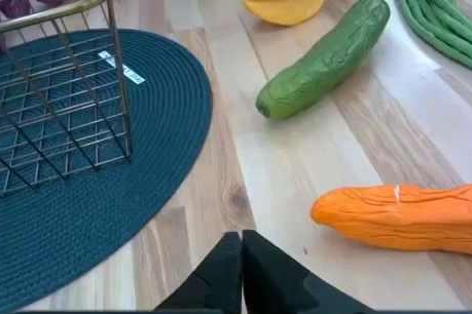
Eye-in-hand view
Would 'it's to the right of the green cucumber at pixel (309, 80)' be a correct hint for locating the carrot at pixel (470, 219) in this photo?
Yes.
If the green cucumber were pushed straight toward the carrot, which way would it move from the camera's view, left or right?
Right.
